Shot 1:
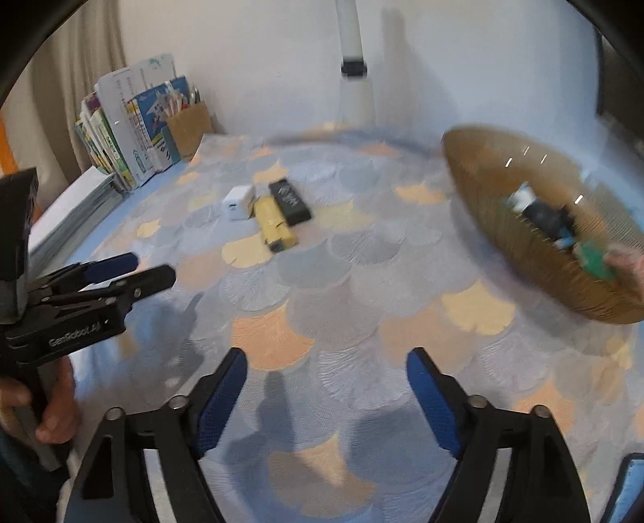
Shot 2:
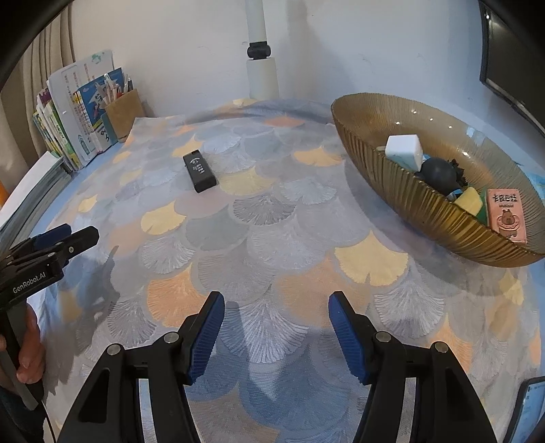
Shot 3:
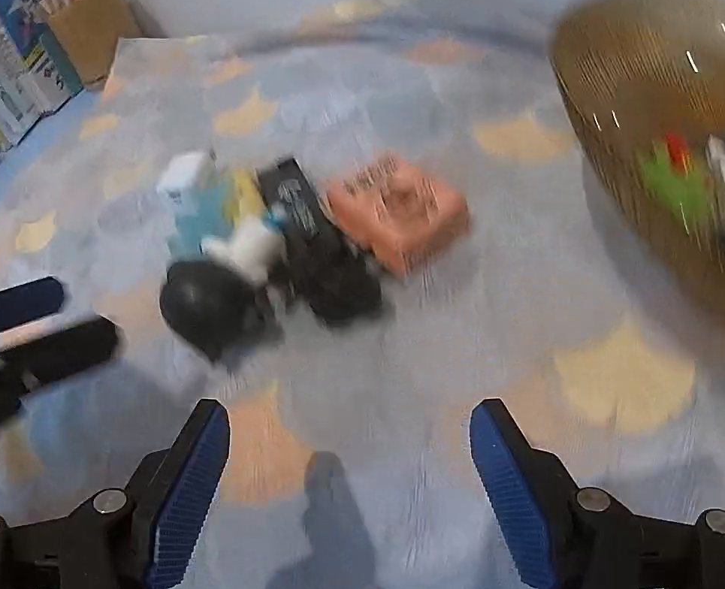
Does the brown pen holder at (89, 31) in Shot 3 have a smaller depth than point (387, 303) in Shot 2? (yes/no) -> No
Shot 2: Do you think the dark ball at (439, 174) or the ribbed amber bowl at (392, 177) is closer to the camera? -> The ribbed amber bowl
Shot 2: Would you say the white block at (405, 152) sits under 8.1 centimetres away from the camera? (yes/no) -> No
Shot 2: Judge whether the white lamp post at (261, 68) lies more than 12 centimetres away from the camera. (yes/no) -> Yes
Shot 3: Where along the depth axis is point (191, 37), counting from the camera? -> 39.3 centimetres
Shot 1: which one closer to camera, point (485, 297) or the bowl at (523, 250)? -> The bowl at (523, 250)
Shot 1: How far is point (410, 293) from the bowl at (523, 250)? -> 8.3 centimetres
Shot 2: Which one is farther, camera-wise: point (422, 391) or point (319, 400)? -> Point (319, 400)
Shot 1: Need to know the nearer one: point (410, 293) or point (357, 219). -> Point (410, 293)
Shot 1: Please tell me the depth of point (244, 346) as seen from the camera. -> 15.4 centimetres
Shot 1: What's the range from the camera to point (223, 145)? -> 40.5 centimetres
